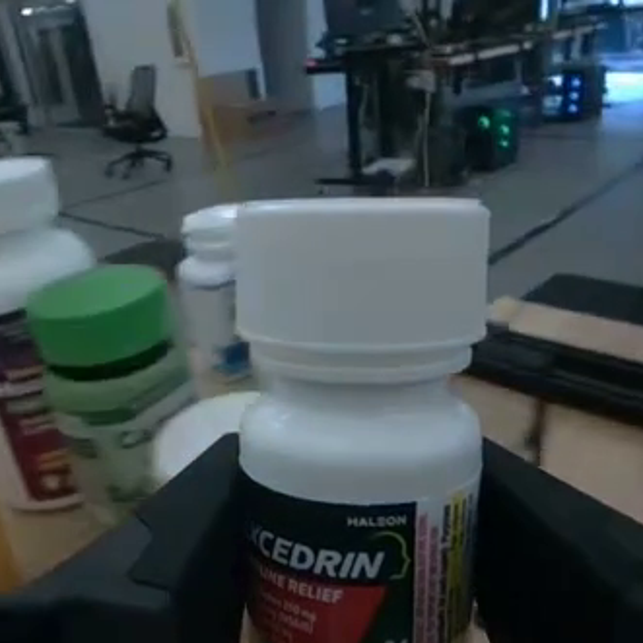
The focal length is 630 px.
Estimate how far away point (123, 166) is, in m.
5.711
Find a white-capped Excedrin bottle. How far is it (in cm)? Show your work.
Pixel: (354, 447)
Edges: (239, 448), (480, 448)
Size in pixels = 480 - 239 = 241 px
Physical size ≈ 3.2 cm
Depth = focal length × physical size / size in pixels = 630 × 3.2 / 241 = 8.4 cm
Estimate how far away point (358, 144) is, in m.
4.489
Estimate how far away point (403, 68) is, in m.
4.332
